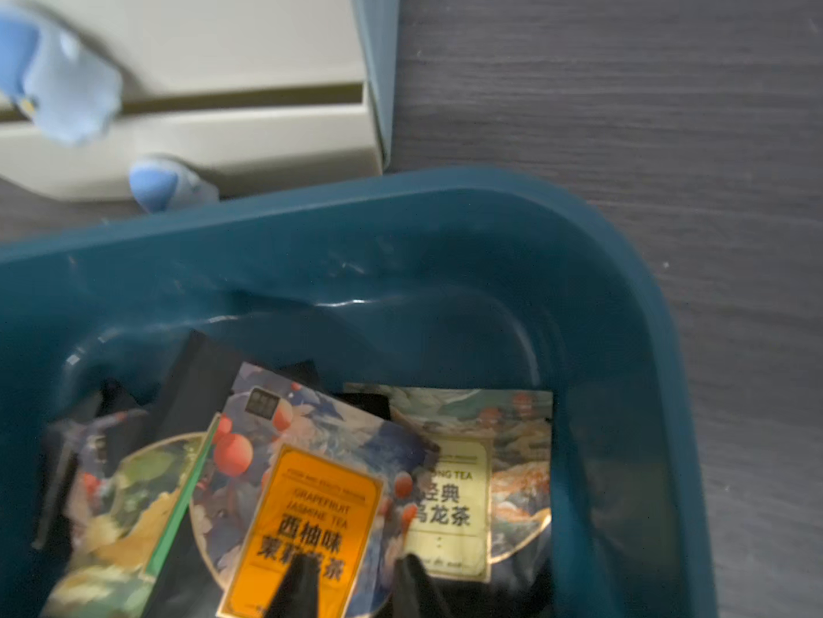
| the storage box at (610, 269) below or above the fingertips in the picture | above |
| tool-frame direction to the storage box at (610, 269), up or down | up |
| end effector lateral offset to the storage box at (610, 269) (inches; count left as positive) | -2.3 |
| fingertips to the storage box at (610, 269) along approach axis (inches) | 1.3 |
